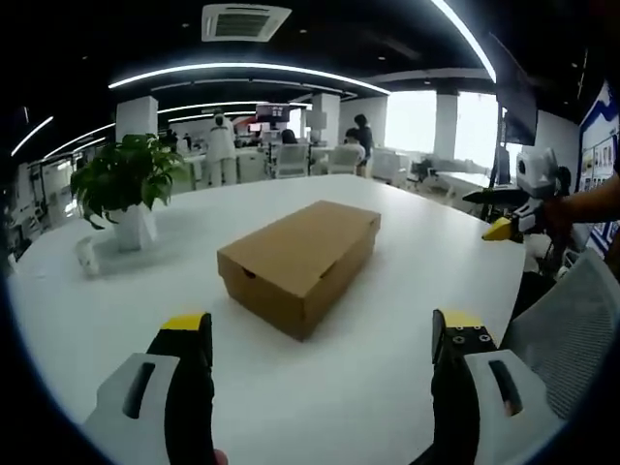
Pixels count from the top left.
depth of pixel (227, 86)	176 inches
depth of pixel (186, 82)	133 inches
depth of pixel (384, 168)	138 inches
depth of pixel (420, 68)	124 inches
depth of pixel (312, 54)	130 inches
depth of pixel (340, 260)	11 inches
